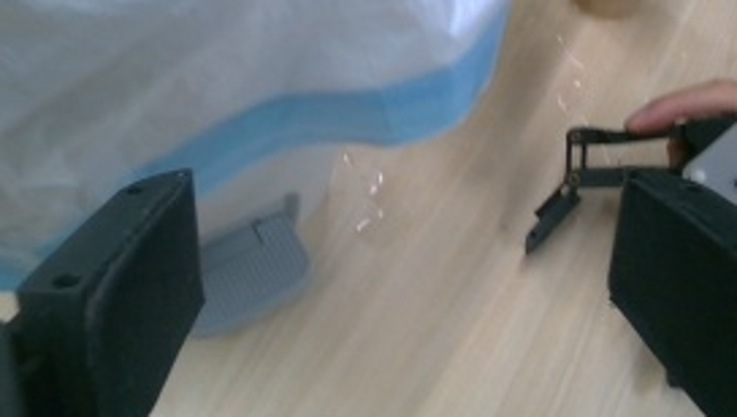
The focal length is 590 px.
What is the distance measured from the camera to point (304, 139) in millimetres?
161

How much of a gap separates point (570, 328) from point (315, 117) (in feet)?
0.738

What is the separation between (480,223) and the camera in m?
0.340

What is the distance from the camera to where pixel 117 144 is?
0.428 ft

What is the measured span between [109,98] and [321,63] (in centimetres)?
4.9

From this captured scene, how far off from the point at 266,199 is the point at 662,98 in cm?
19.1

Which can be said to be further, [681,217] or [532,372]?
[532,372]

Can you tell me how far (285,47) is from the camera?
135 millimetres

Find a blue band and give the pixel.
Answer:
(245,136)

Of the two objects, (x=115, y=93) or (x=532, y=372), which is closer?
(x=115, y=93)

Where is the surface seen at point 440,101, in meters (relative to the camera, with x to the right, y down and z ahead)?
(0.018, -0.027, 0.145)

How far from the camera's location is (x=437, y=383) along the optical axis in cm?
30.1

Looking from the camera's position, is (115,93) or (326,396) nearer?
(115,93)

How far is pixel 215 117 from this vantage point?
0.474ft

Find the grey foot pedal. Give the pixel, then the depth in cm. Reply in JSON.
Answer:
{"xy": [250, 269], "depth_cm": 27.9}

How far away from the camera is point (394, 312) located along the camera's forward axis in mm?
312

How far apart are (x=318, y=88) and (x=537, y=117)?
26.1cm

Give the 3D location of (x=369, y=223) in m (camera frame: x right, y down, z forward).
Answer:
(0.000, 0.008, 0.330)

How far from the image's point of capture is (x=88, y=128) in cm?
12.0
